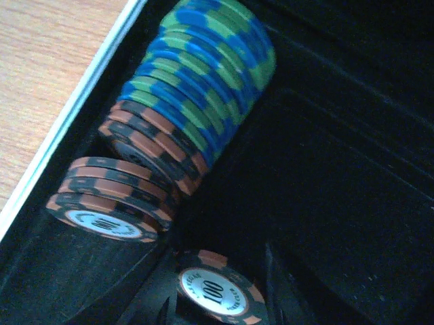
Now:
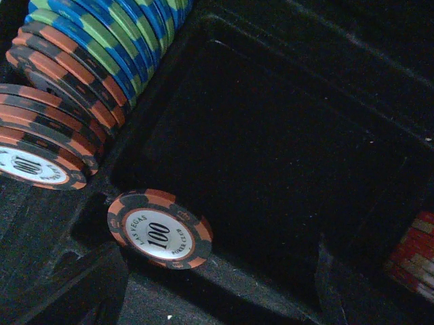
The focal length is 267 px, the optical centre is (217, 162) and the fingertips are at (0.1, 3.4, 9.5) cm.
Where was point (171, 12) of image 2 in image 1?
[256, 91]
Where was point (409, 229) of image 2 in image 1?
out of view
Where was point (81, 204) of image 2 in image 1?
[142, 255]
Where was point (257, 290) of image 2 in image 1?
out of view
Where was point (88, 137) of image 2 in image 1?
[169, 203]
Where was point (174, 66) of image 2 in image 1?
[249, 134]
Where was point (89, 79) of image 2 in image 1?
[181, 157]
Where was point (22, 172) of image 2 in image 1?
[97, 227]
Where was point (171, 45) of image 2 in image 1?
[248, 116]
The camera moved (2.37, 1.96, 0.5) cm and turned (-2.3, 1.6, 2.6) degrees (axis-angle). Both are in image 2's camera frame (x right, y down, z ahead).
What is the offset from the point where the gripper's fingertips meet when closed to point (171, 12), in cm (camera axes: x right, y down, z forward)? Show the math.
Same point in image 1: (256, 91)
Lens distortion: small
Corrected for the turn = (256, 91) rotated by (2.3, -1.6, -2.6) degrees = (245, 78)
Disparity in x = 245 - 171 = 74 px
Pixels from centre = 245 - 217 = 28 px
Depth = (focal length * move right - pixels from centre * move ahead) / disparity = (267 * 2.37 - 28 * 0.5) / 74 = (632.79 - 14) / 74 = 618.79 / 74 = 8.4 cm
Right of the camera = (x - centre x) * depth / focal length = (171 - 217) * 8.4 / 267 = -1.4 cm
Down from the camera = (y - centre y) * depth / focal length = (12 - 162) * 8.4 / 267 = -4.7 cm
Offset = (right, down, depth) - fingertips = (-1.4, -4.7, 8.4) - (0.1, 3.4, 9.5) = (-1.5, -8.1, -1.1) cm
Between the fingers? no
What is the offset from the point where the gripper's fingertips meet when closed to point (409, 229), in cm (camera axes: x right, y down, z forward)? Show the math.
Same point in image 1: out of view, so can't triangulate
Depth: about 9.3 cm
Right of the camera = (x - centre x) * depth / focal length = (409 - 217) * 9.3 / 267 = 6.7 cm
Down from the camera = (y - centre y) * depth / focal length = (229 - 162) * 9.3 / 267 = 2.3 cm
Offset = (right, down, depth) - fingertips = (6.7, 2.3, 9.3) - (0.1, 3.4, 9.5) = (6.6, -1.1, -0.2) cm
Between the fingers? no
